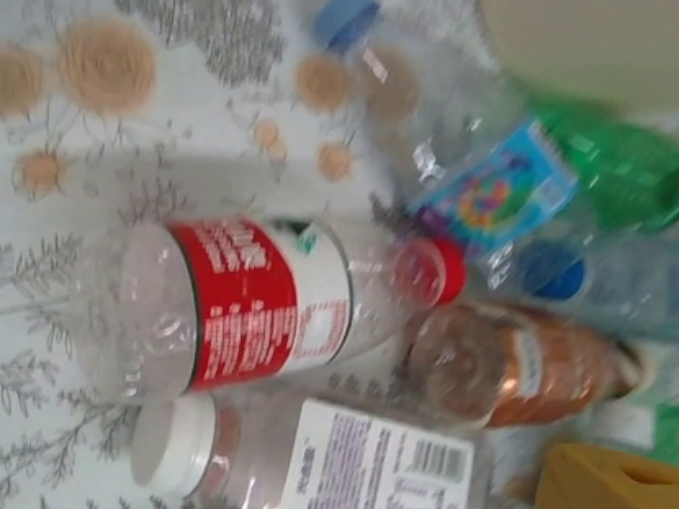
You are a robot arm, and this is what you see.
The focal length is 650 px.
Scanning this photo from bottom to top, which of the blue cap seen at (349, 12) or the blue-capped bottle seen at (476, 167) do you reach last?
the blue cap
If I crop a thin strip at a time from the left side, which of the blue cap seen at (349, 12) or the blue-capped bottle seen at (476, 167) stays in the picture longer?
the blue-capped bottle
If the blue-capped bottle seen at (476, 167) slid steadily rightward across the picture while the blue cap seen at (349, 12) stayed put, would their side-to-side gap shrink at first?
no
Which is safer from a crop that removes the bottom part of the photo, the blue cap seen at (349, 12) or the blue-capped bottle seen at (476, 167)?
the blue cap
